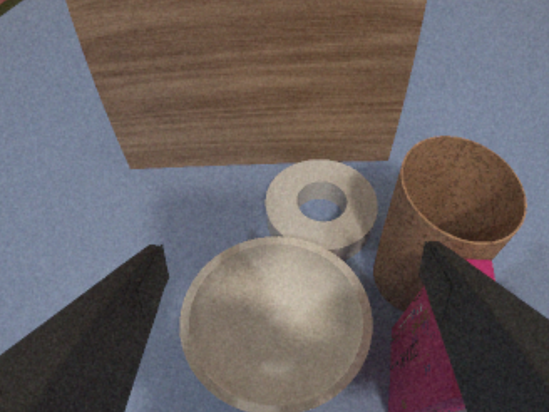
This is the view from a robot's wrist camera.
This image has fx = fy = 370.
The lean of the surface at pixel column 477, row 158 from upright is 1°.
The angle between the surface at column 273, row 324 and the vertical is 90°.
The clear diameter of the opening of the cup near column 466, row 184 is 0.061 m.
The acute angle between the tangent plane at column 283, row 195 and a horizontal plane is 0°.
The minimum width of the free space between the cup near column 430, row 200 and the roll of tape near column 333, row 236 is 0.009 m.
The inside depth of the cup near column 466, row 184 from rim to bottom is 0.084 m.
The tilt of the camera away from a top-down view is 36°.
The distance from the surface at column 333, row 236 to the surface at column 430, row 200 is 0.062 m.
